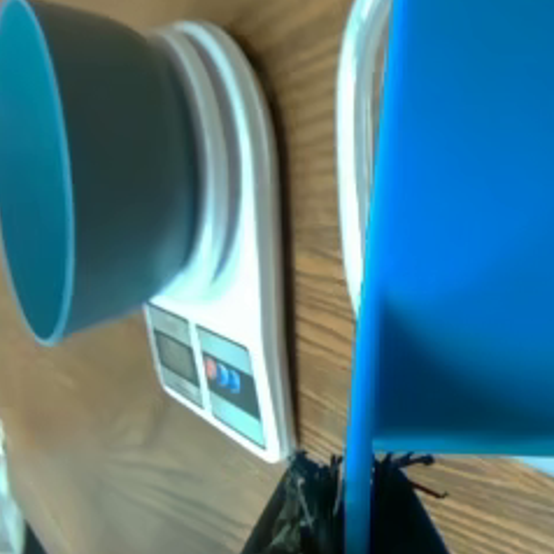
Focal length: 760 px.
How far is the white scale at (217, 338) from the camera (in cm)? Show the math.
Physical span ≈ 21.5 cm
Opposite edges: (198, 25), (222, 429)
Span in pixels = √((222 - 198)² + (429 - 25)²) = 405 px
Depth = focal length · physical span / span in pixels = 760 · 21.5 / 405 = 40.3 cm
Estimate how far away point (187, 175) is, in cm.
33.7
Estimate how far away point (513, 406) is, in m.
0.095
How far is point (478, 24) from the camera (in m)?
0.096
